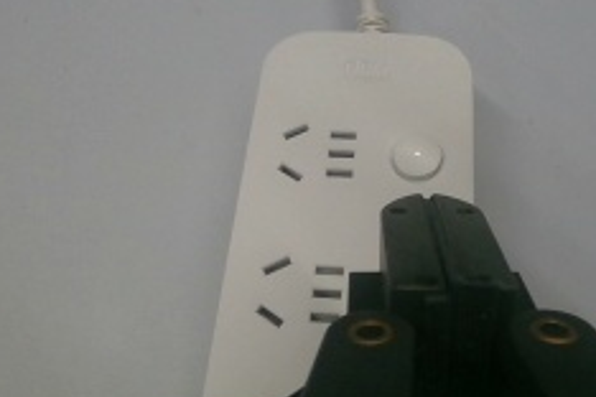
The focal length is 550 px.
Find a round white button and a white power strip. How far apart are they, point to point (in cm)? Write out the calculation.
Round white button: pixel (416, 151), depth ≈ 15.6 cm
White power strip: pixel (360, 131), depth ≈ 16.1 cm
Difference in the image plane ≈ 1.7 cm
Depth difference = 16.1 - 15.6 = 0.5 cm
Distance = √(difference in the image plane² + depth difference²) = √(1.7² + 0.5²) = 1.8 cm
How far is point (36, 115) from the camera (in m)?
0.202
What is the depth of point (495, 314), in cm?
7.7
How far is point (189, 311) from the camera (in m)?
0.172
